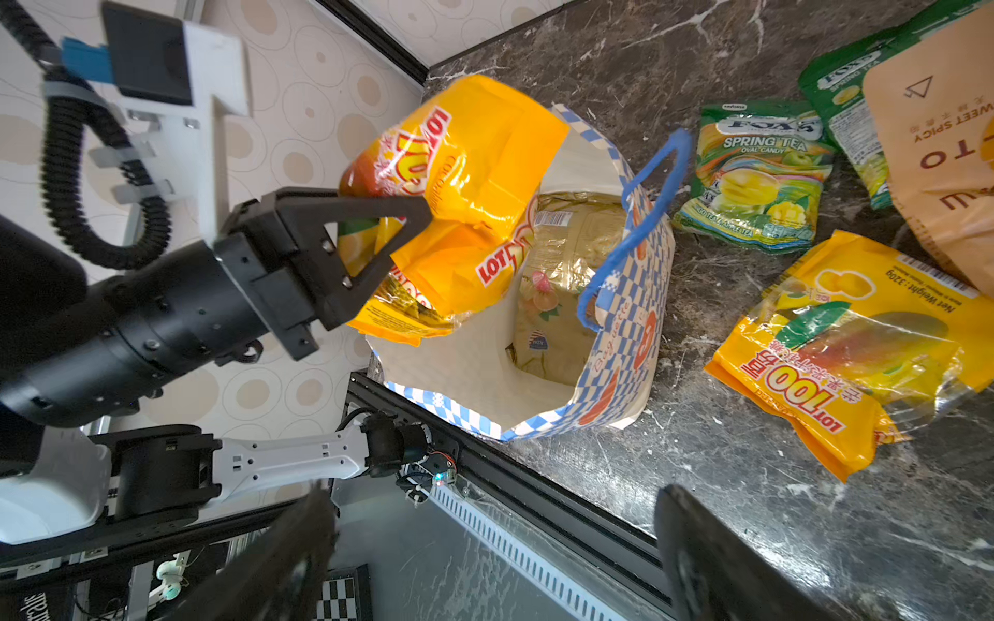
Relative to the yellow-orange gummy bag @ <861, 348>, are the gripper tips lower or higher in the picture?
lower
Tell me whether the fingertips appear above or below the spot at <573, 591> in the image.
above
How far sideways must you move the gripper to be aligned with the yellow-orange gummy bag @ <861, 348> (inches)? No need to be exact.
right by 12
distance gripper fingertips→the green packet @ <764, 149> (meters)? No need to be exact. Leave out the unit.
0.42
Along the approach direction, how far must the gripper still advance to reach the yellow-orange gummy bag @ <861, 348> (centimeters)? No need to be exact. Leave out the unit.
17
